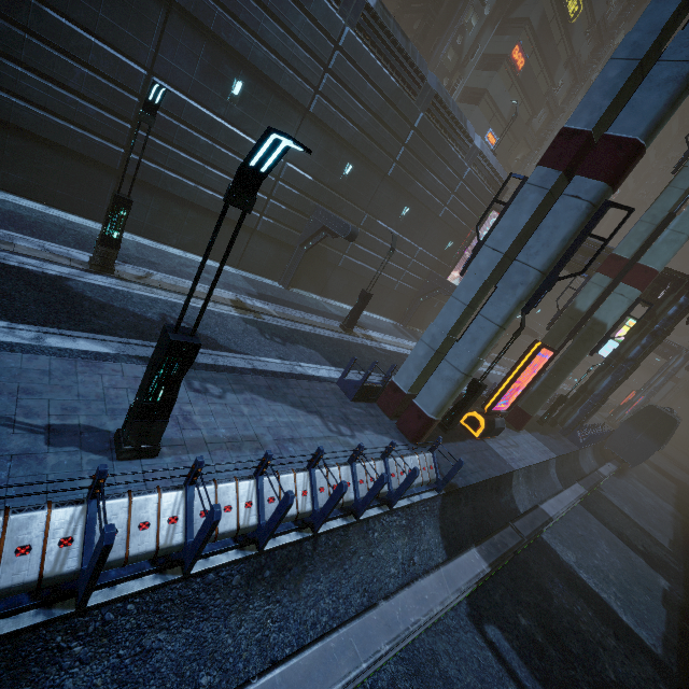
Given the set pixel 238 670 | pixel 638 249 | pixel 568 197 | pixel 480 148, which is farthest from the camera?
pixel 480 148

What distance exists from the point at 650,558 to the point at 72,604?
23.1 meters

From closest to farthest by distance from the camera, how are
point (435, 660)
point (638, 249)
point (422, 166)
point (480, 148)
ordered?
point (435, 660)
point (638, 249)
point (422, 166)
point (480, 148)

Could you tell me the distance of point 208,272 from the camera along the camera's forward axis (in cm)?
1574

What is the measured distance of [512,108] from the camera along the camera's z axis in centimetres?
3503

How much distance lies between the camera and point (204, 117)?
13945 millimetres

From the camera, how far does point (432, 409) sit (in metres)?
11.2

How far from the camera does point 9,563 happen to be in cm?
368

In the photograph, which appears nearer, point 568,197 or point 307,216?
point 568,197

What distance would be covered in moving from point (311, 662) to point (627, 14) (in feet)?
198

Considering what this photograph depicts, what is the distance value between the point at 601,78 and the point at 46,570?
589 inches

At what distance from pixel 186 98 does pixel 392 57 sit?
10307mm

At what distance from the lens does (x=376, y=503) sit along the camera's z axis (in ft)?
26.0

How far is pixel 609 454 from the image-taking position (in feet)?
103

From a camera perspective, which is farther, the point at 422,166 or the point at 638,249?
the point at 422,166

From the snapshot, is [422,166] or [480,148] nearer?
[422,166]

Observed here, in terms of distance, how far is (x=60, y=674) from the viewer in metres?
3.90

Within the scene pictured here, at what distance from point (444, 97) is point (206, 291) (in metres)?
17.8

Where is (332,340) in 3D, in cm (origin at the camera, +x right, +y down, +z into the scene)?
(-59, -18, 1647)

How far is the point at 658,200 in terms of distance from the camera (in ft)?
53.8

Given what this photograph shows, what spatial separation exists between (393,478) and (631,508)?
22.4 m

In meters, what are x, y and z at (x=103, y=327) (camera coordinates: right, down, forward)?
(-6.00, -0.42, 8.59)

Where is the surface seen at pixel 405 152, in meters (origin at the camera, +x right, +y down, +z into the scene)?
(3.51, -11.10, 19.91)
